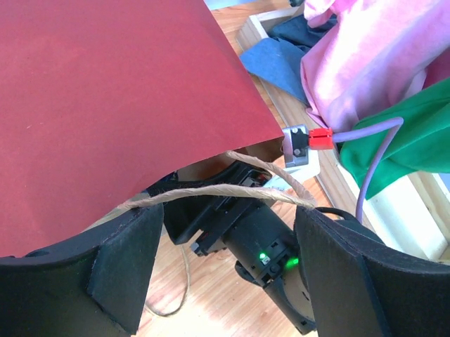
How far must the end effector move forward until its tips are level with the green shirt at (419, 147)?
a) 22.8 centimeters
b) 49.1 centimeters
a
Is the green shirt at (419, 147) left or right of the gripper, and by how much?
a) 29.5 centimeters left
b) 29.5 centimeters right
b
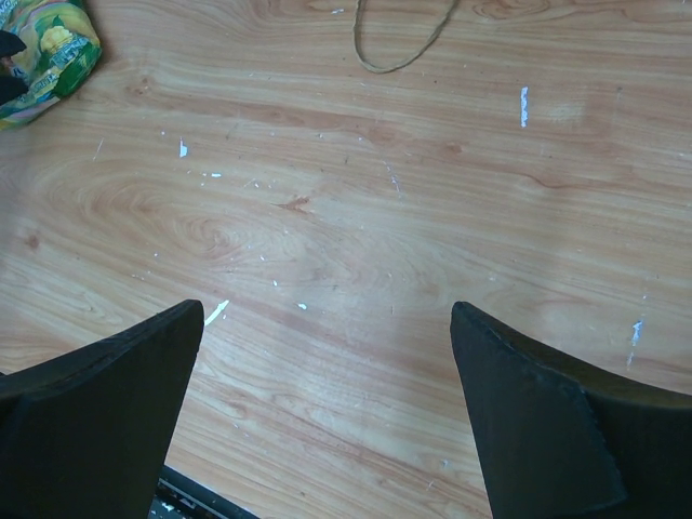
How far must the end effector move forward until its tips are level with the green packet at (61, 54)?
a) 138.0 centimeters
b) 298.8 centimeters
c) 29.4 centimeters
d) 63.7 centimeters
c
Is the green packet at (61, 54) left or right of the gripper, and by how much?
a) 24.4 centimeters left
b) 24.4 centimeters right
a
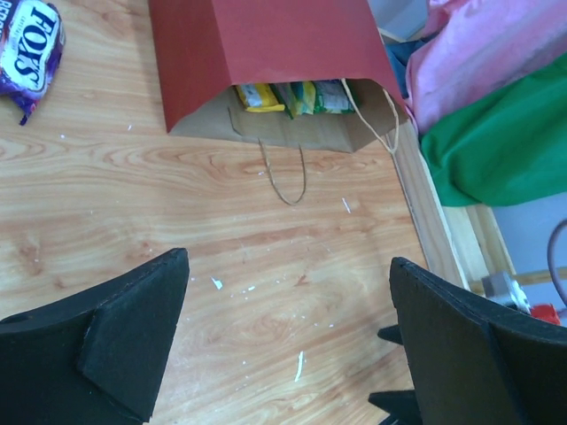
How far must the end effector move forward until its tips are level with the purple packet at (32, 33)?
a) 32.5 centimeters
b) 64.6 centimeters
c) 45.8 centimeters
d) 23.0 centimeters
d
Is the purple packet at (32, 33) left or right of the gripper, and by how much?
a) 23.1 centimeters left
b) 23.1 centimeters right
a
